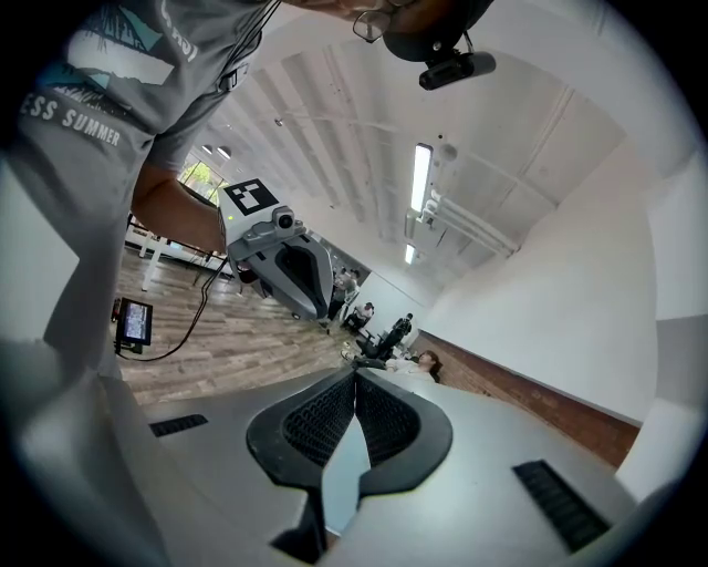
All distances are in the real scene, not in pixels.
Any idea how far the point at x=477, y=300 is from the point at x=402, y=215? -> 2.773 m
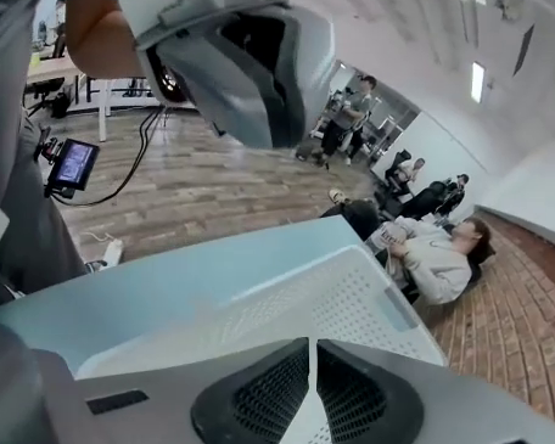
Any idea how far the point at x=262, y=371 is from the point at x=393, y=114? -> 5.025 m
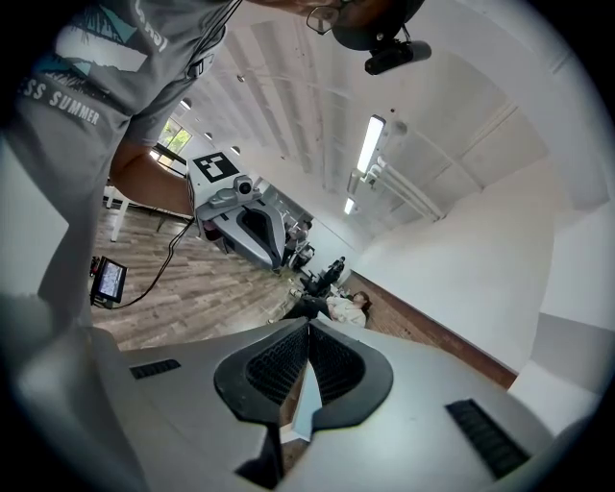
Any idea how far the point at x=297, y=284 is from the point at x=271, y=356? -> 3.863 m
